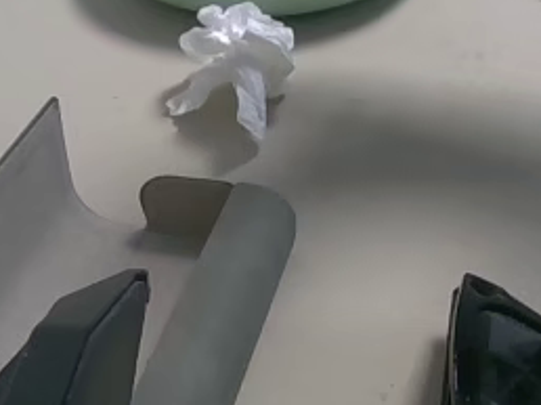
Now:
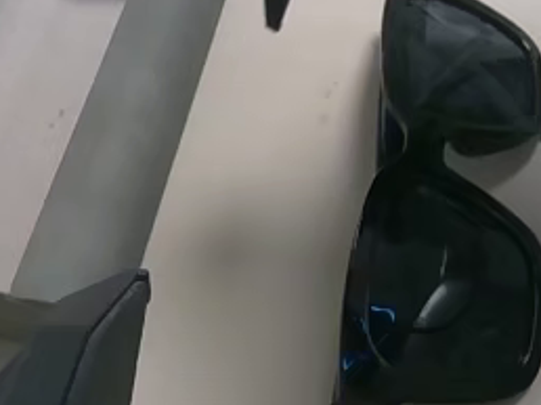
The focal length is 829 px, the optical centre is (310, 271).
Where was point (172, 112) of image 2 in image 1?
[223, 400]
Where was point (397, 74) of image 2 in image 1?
[468, 396]
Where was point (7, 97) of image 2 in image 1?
hidden
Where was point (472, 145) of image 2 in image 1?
out of view
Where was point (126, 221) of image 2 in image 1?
out of view
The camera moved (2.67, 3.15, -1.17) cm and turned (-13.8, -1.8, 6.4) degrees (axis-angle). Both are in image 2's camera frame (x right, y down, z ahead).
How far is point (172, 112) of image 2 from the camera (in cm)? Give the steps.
Match in image 1: (223, 400)
Lens distortion: small
With the camera's turn undone = (223, 400) rotated by (13.8, 1.8, -6.4) degrees = (254, 207)
Parallax in y = 207 - 112 = 95 px
Pixels from centre = 207 - 271 = -64 px
Depth = (focal length * move down - pixels from centre * move ahead) / parallax = (829 * 3.15 - (-64) * (-1.17)) / 95 = (2611.35 - 74.88) / 95 = 2536.47 / 95 = 26.7 cm
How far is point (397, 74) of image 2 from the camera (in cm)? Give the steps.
Match in image 1: (468, 396)
Lens distortion: small
With the camera's turn undone = (468, 396) rotated by (13.8, 1.8, -6.4) degrees = (496, 176)
Parallax in y = 176 - 74 = 102 px
Pixels from centre = 176 - 271 = -95 px
Depth = (focal length * move down - pixels from centre * move ahead) / parallax = (829 * 3.15 - (-95) * (-1.17)) / 102 = (2611.35 - 111.15) / 102 = 2500.2 / 102 = 24.5 cm
